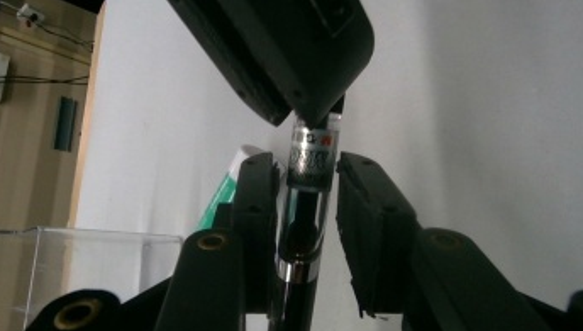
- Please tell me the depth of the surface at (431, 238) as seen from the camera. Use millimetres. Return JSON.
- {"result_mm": 71}
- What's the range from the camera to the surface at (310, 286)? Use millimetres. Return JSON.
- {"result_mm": 86}
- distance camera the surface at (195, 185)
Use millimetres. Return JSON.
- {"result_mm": 246}
